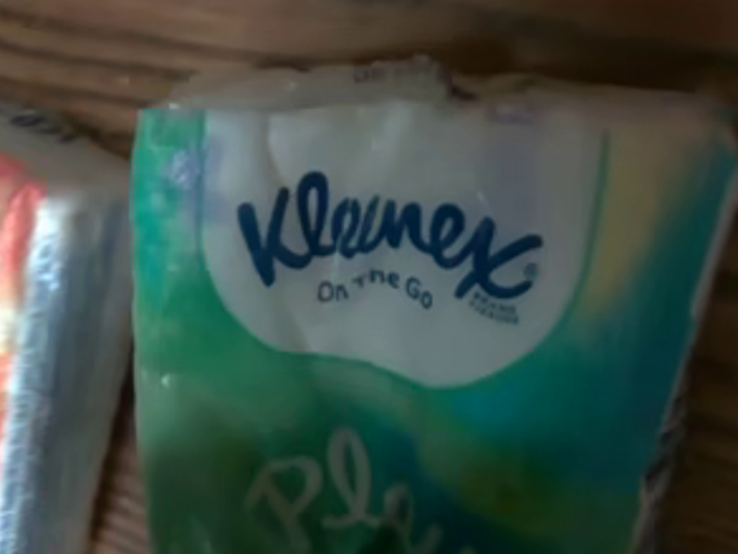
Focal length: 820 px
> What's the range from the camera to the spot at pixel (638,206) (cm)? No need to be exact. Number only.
7
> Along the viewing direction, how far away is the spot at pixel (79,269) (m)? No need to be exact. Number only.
0.09
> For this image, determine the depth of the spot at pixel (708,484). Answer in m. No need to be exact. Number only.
0.10
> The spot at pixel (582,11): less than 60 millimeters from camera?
No.
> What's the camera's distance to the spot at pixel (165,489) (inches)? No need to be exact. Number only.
3
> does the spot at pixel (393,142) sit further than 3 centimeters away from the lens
Yes.
